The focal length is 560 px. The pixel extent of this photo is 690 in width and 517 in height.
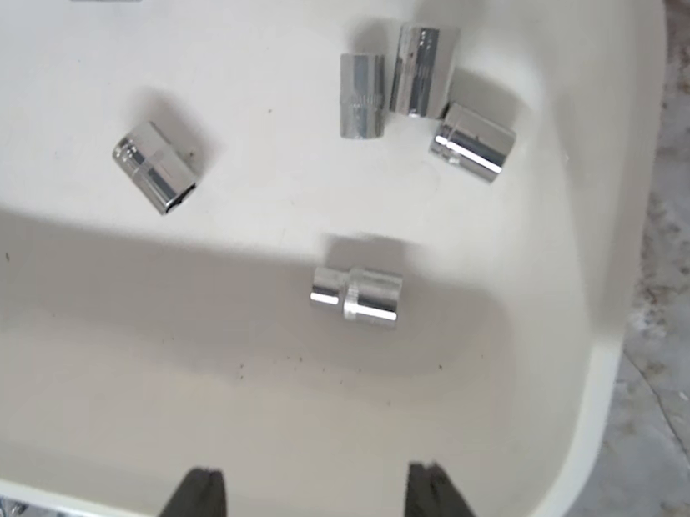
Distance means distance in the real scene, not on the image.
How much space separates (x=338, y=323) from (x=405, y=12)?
0.325 feet

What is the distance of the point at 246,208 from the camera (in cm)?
19.4

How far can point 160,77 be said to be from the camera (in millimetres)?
185

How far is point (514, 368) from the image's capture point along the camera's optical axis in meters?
0.175

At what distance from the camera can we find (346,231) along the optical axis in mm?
191

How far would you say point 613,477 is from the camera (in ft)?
0.668

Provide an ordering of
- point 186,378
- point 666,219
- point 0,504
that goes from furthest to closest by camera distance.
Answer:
point 0,504 → point 186,378 → point 666,219

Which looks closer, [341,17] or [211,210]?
[341,17]

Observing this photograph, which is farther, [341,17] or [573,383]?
[341,17]

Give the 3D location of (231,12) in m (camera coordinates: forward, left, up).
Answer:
(0.175, 0.038, 0.076)

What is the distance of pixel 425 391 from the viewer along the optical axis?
19.7 centimetres

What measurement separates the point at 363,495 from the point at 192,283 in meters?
0.090

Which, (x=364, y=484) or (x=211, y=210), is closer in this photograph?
(x=364, y=484)

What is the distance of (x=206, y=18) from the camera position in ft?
0.581

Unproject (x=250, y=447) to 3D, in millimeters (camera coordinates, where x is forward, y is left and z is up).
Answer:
(175, 29, -51)

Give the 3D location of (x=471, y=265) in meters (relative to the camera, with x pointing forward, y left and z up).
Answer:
(0.187, -0.041, -0.001)

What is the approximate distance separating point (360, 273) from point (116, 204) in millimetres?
92

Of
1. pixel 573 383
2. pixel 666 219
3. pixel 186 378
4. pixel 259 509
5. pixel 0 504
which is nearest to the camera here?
pixel 573 383

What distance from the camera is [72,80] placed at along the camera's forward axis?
0.625 ft

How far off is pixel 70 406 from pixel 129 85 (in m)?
0.101

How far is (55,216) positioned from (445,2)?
0.516 feet

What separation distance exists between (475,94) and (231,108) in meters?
0.080

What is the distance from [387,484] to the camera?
0.163 meters
